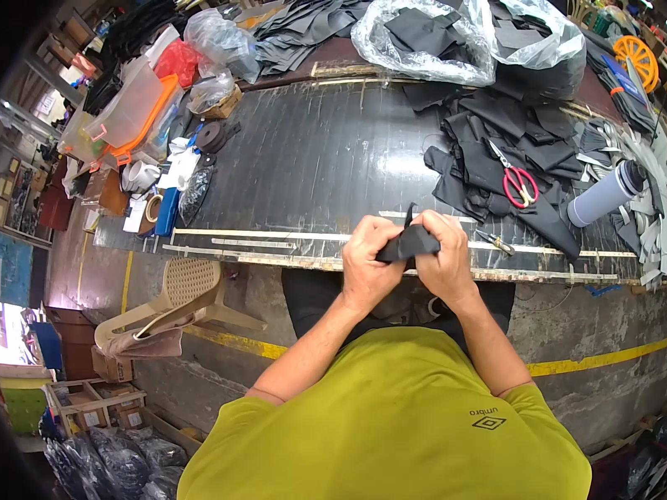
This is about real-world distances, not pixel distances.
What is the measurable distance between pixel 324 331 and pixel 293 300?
32.7cm

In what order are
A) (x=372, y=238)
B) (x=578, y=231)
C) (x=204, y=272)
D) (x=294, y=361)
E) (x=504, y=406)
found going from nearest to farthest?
(x=504, y=406) < (x=372, y=238) < (x=294, y=361) < (x=578, y=231) < (x=204, y=272)

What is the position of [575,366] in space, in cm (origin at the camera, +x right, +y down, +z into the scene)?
(135.6, 66.9, 84.5)

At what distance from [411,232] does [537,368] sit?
4.416ft

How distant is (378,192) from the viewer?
0.568 m

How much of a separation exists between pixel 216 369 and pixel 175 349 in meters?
0.774

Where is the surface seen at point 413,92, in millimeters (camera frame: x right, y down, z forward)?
(218, -461, 618)

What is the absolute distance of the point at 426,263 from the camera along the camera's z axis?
0.994 ft

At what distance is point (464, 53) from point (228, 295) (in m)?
1.650

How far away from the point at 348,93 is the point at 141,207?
0.806m

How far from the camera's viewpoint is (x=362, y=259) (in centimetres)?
33.5

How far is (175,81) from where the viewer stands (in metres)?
0.633

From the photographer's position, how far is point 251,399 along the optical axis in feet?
1.022

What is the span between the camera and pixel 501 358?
0.998ft

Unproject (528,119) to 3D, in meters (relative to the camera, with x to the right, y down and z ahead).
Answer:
(0.534, -0.380, 0.493)

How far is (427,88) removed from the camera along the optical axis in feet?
2.016

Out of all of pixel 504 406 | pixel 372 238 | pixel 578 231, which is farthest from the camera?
pixel 578 231

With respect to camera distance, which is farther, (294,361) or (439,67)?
(439,67)

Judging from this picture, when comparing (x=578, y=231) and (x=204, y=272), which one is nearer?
(x=578, y=231)

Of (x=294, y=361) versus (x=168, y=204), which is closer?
(x=294, y=361)

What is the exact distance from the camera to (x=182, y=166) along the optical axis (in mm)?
728

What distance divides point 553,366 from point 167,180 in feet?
6.581

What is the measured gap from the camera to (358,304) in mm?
361
